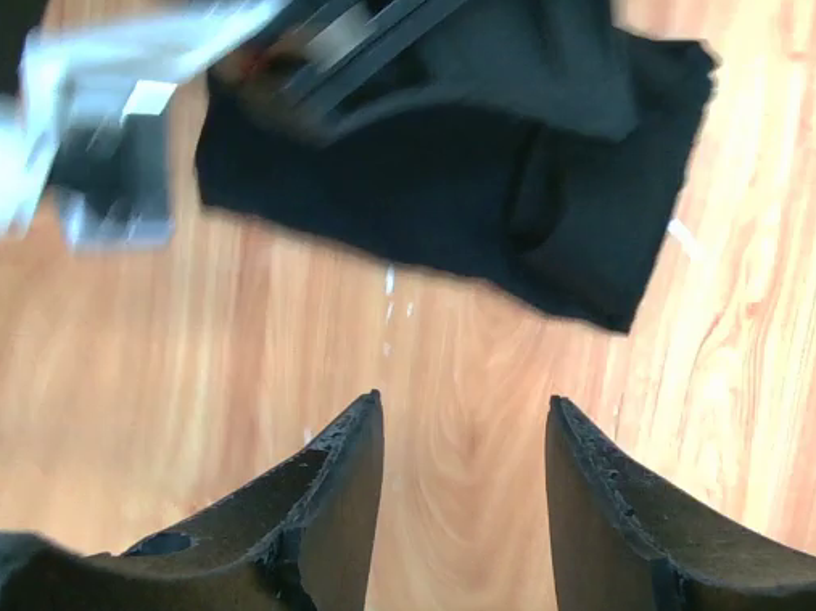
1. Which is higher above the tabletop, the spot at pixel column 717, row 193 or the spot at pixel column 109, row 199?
spot at pixel column 109, row 199
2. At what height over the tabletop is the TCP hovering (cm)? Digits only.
11.9
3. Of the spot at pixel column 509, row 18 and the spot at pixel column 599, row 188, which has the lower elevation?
spot at pixel column 599, row 188
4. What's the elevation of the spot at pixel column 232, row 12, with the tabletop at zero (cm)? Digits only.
12.3
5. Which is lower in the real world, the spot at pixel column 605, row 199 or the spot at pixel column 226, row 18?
spot at pixel column 605, row 199
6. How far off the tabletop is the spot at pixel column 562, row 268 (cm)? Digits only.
1.6
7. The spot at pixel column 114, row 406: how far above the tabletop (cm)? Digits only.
0.0
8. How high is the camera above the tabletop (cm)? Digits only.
26.6
